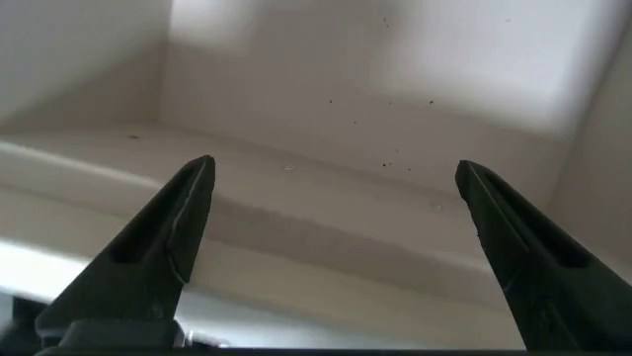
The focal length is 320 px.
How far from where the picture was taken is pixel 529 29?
0.831ft

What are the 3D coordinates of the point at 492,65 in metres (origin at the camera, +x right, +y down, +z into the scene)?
(0.145, -0.091, 0.262)

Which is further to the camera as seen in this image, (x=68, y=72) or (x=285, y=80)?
(x=285, y=80)

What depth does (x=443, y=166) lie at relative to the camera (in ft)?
0.91

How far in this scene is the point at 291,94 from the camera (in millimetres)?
274

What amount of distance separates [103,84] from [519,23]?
1.010 feet

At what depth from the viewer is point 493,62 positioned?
0.857ft

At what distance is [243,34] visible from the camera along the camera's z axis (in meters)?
0.26

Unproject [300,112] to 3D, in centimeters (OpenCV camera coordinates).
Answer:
(-1.2, -5.5, 27.7)

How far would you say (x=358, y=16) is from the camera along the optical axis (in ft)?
0.84

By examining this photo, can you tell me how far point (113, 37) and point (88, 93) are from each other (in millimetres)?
42

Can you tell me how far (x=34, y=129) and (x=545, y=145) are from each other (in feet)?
1.12

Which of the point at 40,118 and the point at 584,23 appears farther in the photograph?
the point at 584,23

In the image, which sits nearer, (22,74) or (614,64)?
(22,74)

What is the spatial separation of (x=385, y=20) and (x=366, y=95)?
0.06 meters

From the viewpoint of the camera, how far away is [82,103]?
193 mm

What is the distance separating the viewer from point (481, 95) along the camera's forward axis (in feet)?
0.88

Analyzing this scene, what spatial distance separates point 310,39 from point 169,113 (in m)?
0.13

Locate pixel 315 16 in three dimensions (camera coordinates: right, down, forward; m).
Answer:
(0.001, -0.128, 0.258)

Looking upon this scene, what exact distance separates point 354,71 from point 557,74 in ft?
0.54

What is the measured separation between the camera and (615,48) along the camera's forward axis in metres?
0.24
